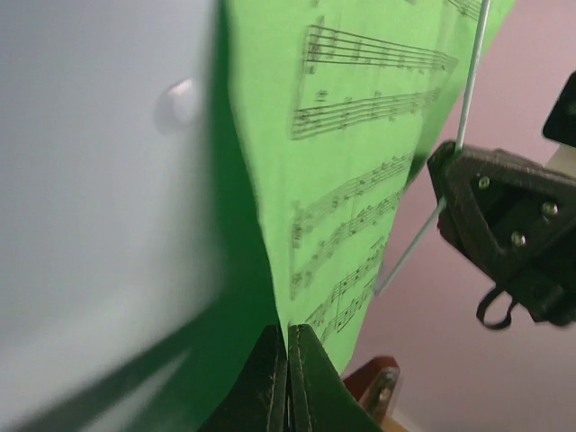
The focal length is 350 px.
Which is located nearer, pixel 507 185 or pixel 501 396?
pixel 507 185

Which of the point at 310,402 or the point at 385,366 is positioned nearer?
the point at 310,402

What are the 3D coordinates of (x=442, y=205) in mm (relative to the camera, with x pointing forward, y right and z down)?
(187, 83, -8)

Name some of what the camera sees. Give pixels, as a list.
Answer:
- page [360, 135]

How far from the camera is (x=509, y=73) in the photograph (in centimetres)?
50.3

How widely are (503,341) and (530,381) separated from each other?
78mm

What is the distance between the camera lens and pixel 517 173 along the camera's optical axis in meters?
0.172

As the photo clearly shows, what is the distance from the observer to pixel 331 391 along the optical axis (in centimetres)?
5.9

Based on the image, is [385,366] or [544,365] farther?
[544,365]

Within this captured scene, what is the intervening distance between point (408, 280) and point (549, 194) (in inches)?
20.34

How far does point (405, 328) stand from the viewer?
69.2 cm

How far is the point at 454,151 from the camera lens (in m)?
0.170

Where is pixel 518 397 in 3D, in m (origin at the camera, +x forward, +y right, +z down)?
(0.613, 0.407, 0.312)

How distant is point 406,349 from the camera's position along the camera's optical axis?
0.701 meters

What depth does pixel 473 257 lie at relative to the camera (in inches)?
7.58

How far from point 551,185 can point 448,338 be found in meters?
0.560

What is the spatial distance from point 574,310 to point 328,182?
0.533ft

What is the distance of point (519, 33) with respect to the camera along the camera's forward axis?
0.489 meters
